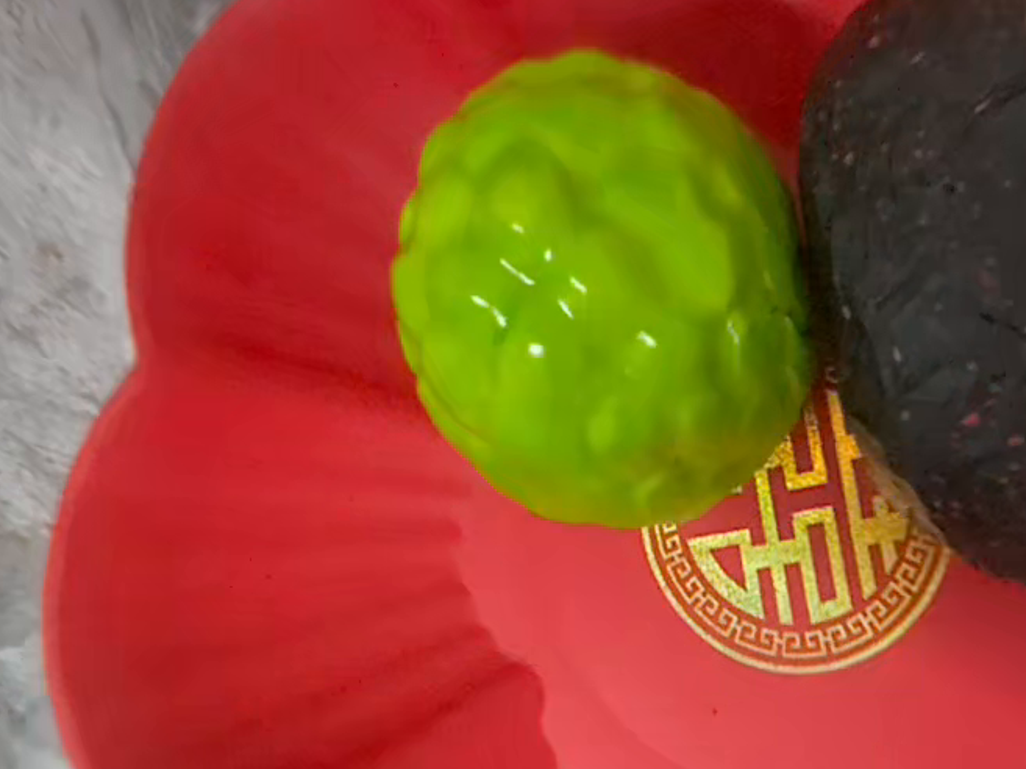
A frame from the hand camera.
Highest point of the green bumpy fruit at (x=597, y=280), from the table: 3.0 in
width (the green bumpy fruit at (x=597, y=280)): 2.4 in
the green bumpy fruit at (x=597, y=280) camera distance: 5.8 in
